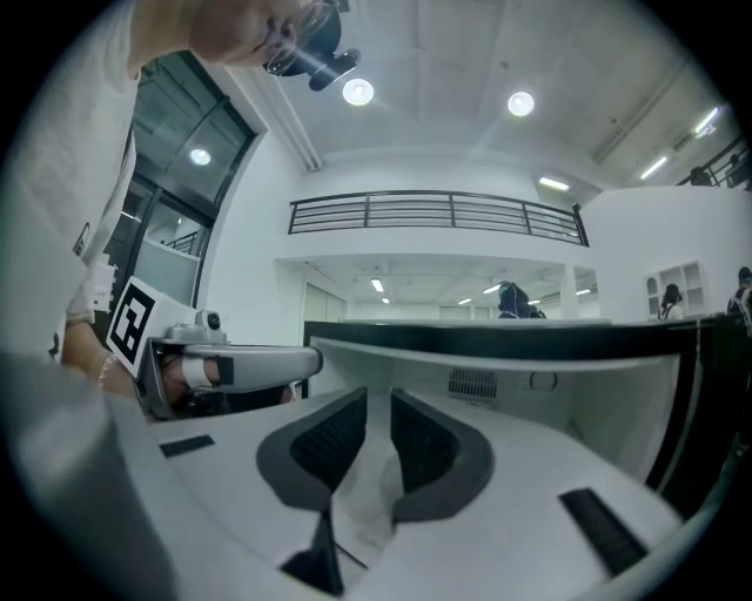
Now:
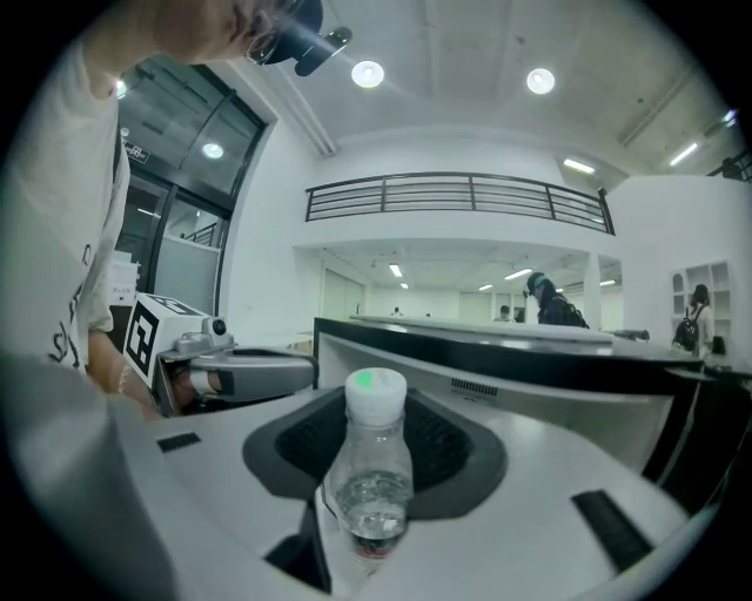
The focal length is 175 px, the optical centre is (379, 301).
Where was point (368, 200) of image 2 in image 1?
[351, 215]
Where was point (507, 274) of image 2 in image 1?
[485, 287]
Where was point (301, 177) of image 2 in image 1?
[286, 190]
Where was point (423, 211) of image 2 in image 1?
[405, 228]
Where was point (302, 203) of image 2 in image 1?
[285, 216]
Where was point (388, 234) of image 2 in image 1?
[371, 249]
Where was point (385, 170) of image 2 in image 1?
[370, 187]
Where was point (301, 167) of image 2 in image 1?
[286, 179]
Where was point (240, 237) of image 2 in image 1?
[221, 247]
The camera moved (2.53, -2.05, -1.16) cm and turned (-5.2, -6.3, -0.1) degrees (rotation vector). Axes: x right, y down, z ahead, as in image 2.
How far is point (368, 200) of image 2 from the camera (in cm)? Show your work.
Match in image 1: (351, 215)
Lens distortion: too large to triangulate
Depth by eye ≈ 301.5 cm
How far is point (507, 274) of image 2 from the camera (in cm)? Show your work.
Match in image 1: (485, 287)
Lens distortion: too large to triangulate
Depth by eye ≈ 434.2 cm
